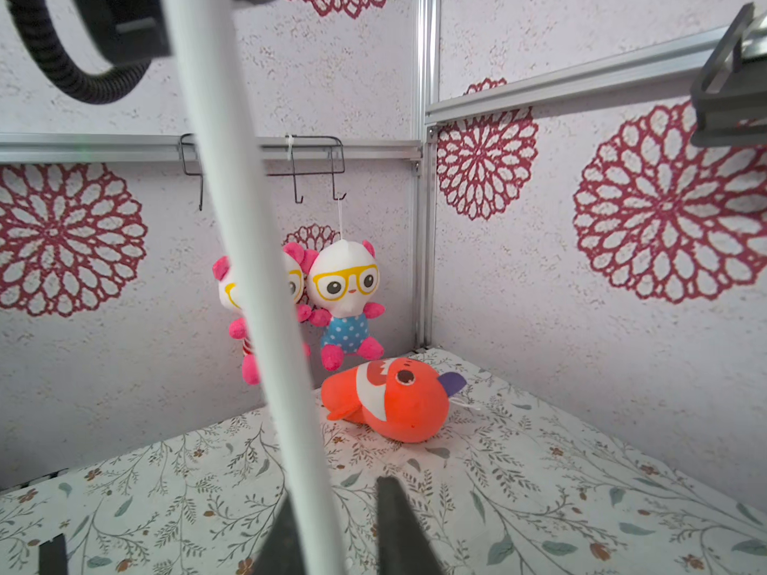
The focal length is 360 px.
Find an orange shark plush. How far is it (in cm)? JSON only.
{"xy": [391, 395], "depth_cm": 43.3}
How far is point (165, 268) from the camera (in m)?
0.531
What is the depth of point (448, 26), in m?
0.628
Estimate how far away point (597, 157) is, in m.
0.467
